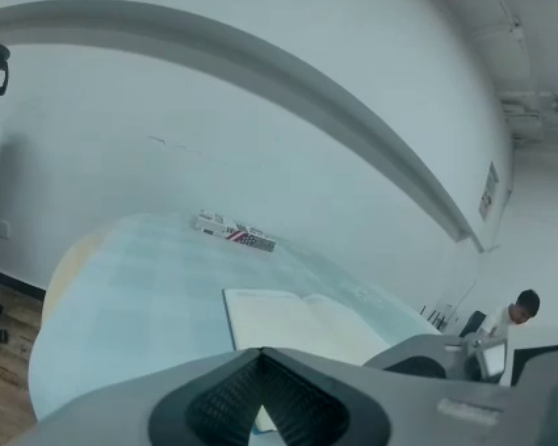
Measured from the camera, the notebook at (x=300, y=323) is 10.8 in away.
The small printed packet at (x=235, y=230) has a depth from the camera of 22.6 in.
In camera coordinates, the point at (x=129, y=198) has a depth of 28.6 in.
Between the notebook at (x=300, y=323) and the point at (x=292, y=324), the distance is 0.7 in.
Measured in 3D, the distance from the small printed packet at (x=235, y=230) to the point at (x=150, y=352) is 18.0 in.
